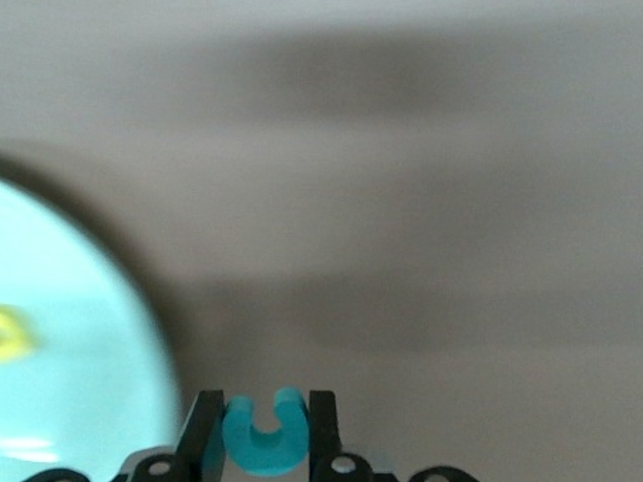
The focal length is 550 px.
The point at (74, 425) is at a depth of 0.25 m.
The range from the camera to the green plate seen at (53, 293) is 0.23 m.
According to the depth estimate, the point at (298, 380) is 0.24 m from the camera.
